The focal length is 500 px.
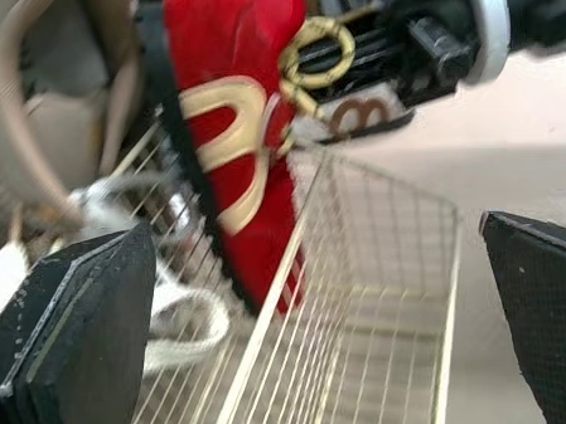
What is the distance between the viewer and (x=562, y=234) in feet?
0.269

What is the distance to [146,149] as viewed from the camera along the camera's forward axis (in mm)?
209

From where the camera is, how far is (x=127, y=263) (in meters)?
0.083

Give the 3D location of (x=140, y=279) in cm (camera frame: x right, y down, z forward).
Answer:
(-2.6, 1.2, 9.0)

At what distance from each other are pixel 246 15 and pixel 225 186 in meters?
0.065

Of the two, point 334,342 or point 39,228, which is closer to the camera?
point 39,228

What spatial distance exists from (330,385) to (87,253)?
251mm

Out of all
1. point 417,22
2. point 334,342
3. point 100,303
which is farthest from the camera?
point 334,342

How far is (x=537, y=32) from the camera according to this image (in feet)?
0.756

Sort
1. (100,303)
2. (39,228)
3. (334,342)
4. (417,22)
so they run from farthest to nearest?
(334,342) > (417,22) > (39,228) > (100,303)

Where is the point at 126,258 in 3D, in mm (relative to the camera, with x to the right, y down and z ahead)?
(-27, 8, 83)

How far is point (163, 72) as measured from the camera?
178mm

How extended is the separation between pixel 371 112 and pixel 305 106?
0.281 metres

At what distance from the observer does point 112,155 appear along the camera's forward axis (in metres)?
0.197

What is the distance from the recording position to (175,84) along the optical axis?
0.592 ft

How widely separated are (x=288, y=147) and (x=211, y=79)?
4.4 centimetres

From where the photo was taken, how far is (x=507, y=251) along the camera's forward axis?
9.5 cm

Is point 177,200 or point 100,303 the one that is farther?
point 177,200

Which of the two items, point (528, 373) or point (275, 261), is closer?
point (528, 373)

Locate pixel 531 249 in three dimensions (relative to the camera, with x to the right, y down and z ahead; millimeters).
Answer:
(42, 6, 85)

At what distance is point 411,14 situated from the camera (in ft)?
0.721

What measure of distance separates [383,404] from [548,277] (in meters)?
0.230

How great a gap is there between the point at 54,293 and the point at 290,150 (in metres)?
0.153
